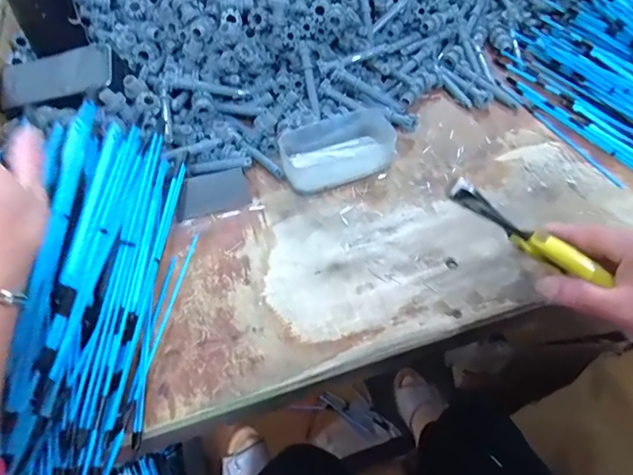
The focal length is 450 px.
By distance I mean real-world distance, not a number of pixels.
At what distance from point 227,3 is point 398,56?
0.22 meters

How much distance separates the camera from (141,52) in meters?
0.52

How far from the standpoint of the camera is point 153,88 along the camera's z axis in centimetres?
51.0

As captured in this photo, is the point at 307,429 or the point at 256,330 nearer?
the point at 256,330

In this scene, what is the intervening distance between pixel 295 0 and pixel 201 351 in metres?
0.43

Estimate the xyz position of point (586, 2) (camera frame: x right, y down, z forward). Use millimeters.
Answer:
(351, -306, 586)

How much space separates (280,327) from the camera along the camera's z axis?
1.222ft

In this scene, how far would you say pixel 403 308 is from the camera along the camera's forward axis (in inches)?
15.10

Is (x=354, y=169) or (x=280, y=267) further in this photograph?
(x=354, y=169)

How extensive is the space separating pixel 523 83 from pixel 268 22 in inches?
13.03

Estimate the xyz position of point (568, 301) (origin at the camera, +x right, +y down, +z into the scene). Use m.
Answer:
(0.169, 0.043, 0.302)

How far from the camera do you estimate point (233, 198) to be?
462mm

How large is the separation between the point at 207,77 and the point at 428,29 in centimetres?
30.1

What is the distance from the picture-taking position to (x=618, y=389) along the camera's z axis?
0.54m

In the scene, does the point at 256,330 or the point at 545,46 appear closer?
the point at 256,330

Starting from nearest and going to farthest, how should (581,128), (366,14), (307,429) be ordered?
(581,128)
(366,14)
(307,429)

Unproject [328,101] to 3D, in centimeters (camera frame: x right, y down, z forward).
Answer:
(1.4, -15.9, 52.7)

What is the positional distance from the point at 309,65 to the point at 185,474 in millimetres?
741

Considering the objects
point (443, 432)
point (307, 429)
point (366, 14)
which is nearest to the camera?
point (443, 432)

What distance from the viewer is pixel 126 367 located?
324mm

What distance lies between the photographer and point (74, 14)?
0.53 meters

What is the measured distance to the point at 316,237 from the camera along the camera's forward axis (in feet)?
1.41

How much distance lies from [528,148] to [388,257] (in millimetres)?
225
